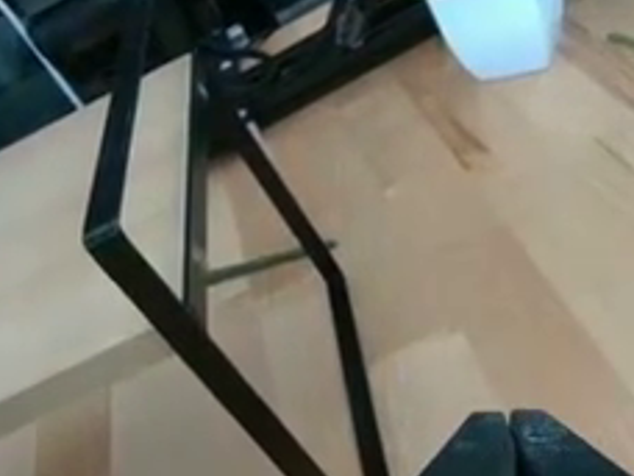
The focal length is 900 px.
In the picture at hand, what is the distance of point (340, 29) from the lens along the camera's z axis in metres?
0.67

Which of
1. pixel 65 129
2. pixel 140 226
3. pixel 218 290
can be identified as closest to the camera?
pixel 140 226

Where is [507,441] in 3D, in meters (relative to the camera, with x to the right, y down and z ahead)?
(0.020, 0.021, 0.091)

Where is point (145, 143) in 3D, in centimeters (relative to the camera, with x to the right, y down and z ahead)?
(-6.4, -3.6, 35.5)

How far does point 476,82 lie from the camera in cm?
59.7

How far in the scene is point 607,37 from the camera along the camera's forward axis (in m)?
0.56

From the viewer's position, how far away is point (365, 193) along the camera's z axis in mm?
554

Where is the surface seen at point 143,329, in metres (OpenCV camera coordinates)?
(-0.047, 0.026, 0.254)

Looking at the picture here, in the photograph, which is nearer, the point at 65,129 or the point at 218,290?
the point at 65,129

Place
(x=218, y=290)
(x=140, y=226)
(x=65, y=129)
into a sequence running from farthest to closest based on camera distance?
(x=218, y=290), (x=65, y=129), (x=140, y=226)

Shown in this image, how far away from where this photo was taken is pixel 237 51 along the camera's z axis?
761mm

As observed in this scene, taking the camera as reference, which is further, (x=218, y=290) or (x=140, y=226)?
(x=218, y=290)

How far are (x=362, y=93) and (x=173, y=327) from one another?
0.44m

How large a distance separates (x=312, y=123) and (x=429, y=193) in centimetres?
16.5

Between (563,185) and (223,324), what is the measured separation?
20.2cm

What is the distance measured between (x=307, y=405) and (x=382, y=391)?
1.54 inches

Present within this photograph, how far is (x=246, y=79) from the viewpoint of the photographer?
0.71m

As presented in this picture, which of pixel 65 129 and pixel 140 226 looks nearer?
pixel 140 226

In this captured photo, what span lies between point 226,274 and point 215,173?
0.454 feet

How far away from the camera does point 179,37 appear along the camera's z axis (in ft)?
2.25

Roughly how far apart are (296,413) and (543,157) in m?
0.20

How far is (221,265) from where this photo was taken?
56.3 centimetres

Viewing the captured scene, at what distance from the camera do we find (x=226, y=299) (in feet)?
1.75
